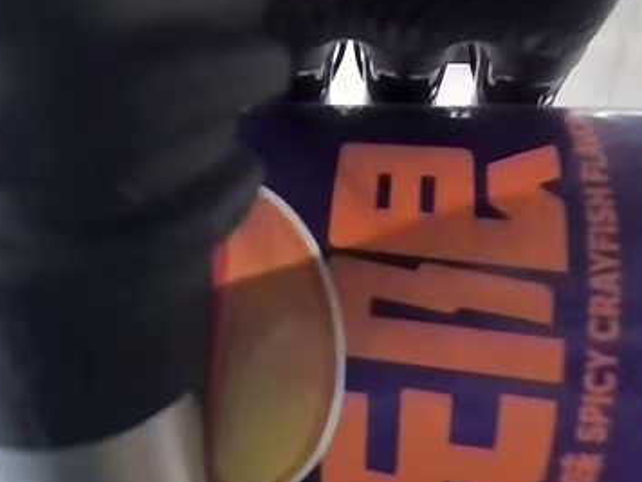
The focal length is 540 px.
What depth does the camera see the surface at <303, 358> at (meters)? about 0.080 m
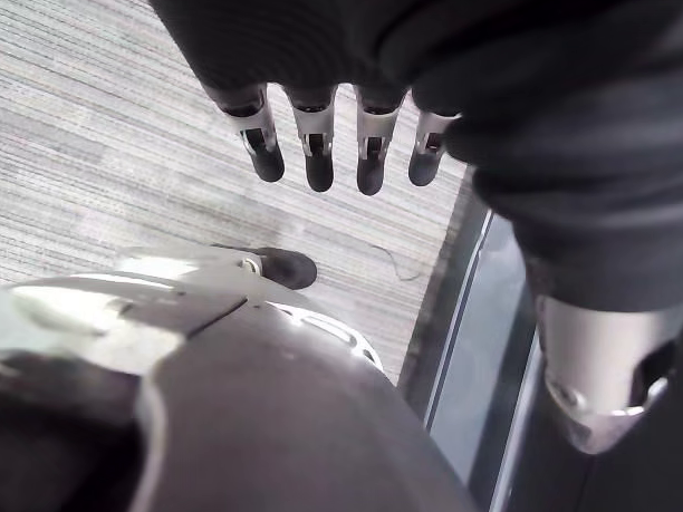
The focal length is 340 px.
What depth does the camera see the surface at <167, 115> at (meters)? about 0.537 m
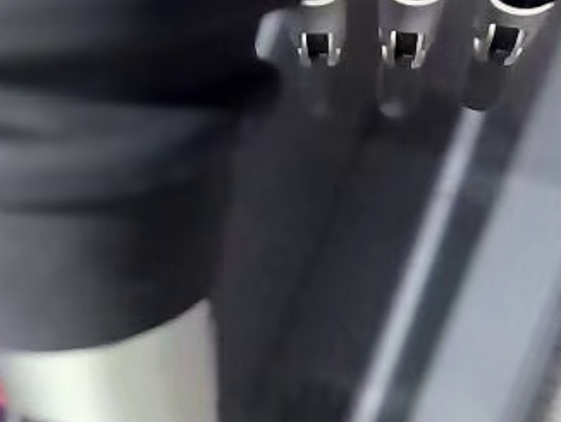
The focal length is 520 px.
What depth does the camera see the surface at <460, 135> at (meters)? about 0.570 m
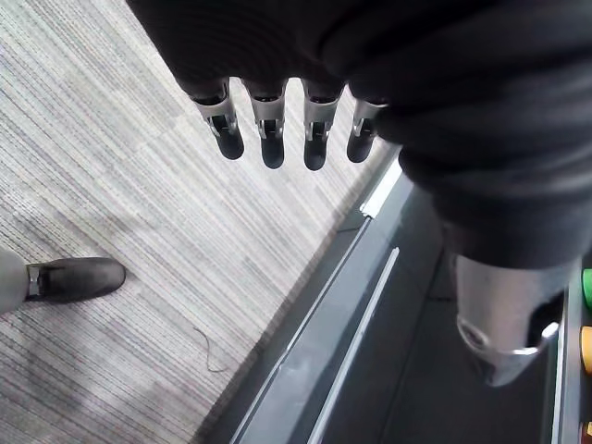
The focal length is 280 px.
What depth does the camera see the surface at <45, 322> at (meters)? about 0.431 m
